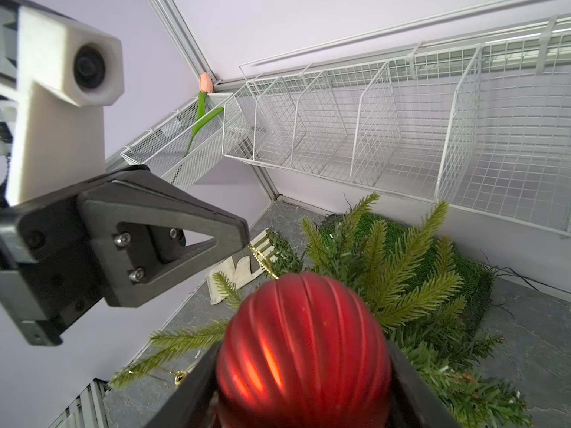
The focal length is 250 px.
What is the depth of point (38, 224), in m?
0.10
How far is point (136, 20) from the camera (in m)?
0.57
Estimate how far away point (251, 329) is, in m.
0.07
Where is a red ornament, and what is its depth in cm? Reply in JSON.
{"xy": [303, 368], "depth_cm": 6.4}
